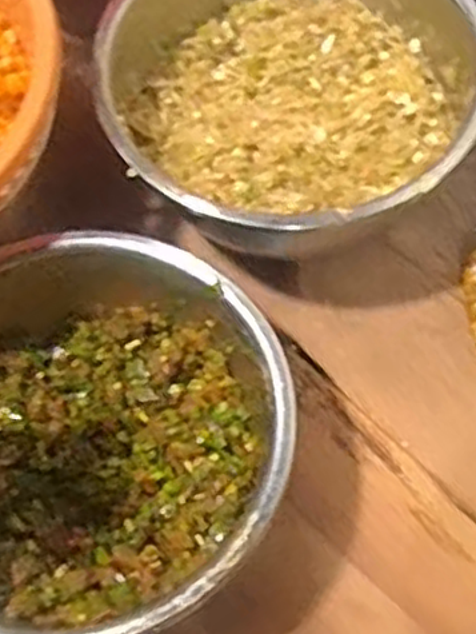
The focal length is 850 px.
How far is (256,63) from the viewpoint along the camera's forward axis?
65.9 centimetres

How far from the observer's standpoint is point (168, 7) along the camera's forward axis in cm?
67.3

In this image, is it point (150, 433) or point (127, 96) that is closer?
point (150, 433)

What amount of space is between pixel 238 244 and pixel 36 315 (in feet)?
0.51

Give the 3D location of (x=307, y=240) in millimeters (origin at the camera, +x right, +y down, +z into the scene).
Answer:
(53, -57, 636)

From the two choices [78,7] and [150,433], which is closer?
[150,433]

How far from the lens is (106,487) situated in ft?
1.82

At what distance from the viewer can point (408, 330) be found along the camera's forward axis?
2.055 feet

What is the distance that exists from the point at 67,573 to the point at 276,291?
0.25 metres

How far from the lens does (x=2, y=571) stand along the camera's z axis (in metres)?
0.51

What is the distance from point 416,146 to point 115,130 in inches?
8.64

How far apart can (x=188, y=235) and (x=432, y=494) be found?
0.866 ft

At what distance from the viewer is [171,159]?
630mm

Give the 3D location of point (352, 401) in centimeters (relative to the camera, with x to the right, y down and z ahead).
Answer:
(8.4, 6.1, 61.2)

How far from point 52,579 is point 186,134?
31.9 cm

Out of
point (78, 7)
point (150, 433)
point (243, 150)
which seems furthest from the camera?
point (78, 7)

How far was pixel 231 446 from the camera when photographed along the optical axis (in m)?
0.57

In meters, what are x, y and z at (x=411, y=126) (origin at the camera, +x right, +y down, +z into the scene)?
(0.131, -0.144, 0.630)

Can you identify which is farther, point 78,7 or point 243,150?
point 78,7

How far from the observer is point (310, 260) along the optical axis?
64.0cm

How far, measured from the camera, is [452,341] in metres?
0.61

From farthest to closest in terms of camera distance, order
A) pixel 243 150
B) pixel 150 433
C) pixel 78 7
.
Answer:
1. pixel 78 7
2. pixel 243 150
3. pixel 150 433

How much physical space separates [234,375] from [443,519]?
17.3 cm
